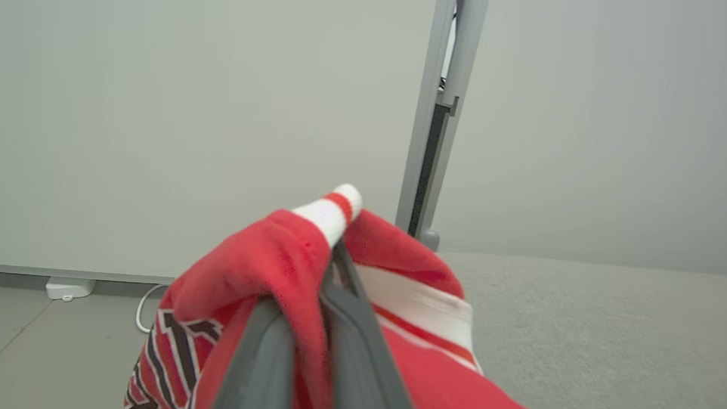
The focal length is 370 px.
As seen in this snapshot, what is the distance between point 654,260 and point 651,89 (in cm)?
37.9

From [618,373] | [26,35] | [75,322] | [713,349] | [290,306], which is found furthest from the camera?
[75,322]

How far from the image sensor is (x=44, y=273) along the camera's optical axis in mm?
732

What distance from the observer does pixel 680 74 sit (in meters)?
0.674

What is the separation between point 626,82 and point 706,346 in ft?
1.571

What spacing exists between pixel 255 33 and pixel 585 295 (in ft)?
1.891

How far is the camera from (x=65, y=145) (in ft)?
2.041

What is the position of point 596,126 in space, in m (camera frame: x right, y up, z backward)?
(0.408, 0.137, -0.705)

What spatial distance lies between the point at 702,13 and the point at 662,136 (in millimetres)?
202

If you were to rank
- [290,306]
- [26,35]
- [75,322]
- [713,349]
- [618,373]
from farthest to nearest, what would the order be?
[75,322] > [26,35] > [713,349] > [618,373] > [290,306]

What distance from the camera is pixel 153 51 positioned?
0.577 meters

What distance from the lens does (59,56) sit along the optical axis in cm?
56.1

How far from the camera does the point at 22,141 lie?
0.609 m

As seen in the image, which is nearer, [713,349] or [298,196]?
[713,349]

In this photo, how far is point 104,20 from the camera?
549 millimetres

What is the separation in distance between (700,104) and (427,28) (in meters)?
0.505

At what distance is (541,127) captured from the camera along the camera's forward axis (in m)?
0.699

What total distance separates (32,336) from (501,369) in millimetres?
865

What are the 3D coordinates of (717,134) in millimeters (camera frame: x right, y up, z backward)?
(639, 127, -726)

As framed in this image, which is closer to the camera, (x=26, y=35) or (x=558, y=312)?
(x=558, y=312)

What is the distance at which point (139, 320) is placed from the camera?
28.84 inches

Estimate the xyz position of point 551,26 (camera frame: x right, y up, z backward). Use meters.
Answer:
(0.293, 0.279, -0.626)
